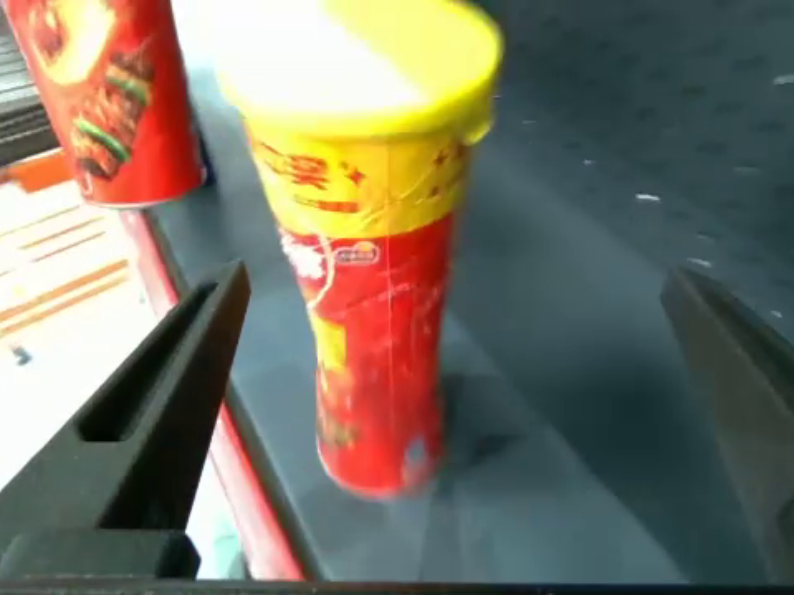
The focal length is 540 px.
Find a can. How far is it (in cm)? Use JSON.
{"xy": [98, 43], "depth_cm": 24.3}
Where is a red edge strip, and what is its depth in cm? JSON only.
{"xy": [275, 564], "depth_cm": 24.9}
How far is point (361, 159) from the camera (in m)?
0.121
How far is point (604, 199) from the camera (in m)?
0.417
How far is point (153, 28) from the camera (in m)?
0.252
